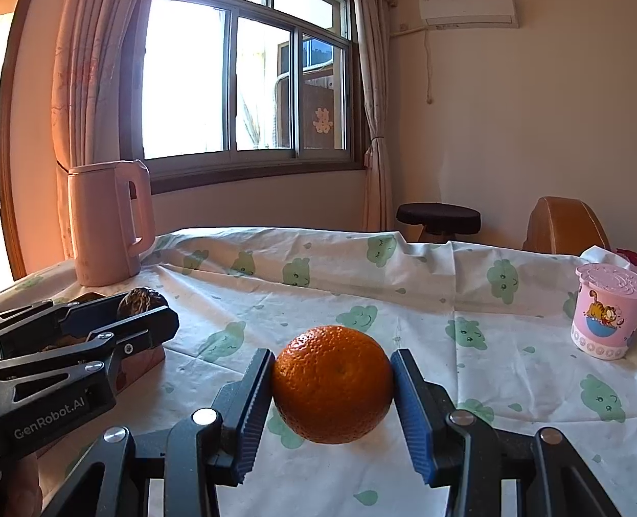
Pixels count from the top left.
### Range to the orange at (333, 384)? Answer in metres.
0.096m or so.

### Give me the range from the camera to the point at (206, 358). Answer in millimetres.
I'd say 282mm.

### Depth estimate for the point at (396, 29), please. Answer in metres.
About 2.140m.

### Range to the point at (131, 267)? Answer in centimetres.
The point at (131, 267) sits about 50.3cm away.

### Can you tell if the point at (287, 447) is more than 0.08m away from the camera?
Yes

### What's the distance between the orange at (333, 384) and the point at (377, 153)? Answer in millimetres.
It's about 2394mm.

